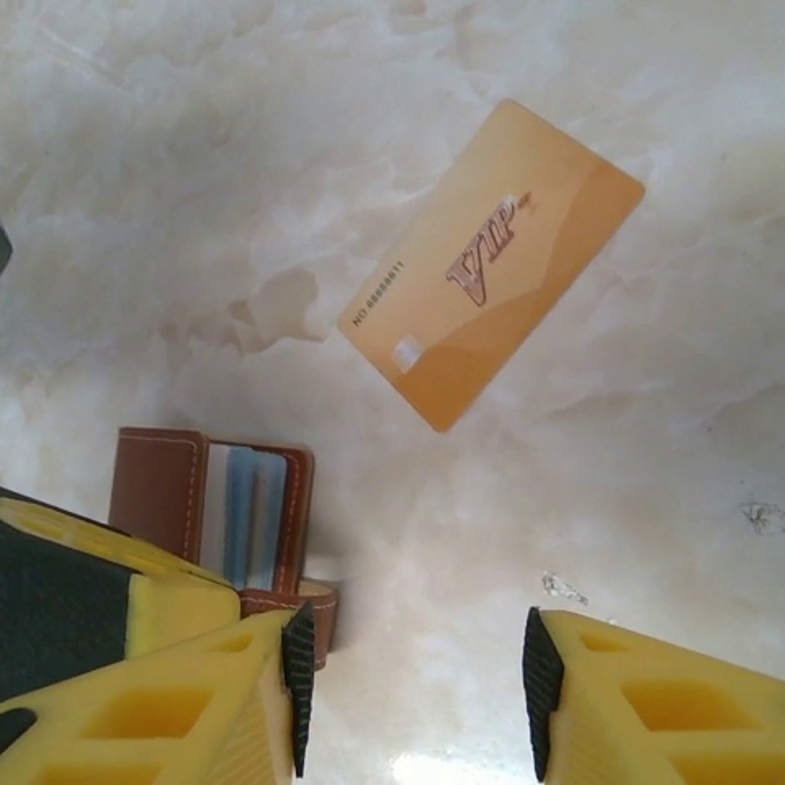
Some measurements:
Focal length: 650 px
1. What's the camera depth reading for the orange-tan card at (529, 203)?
Around 180 mm.
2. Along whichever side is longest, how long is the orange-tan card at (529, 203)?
Around 85 mm.
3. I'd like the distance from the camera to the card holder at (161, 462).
Around 195 mm.
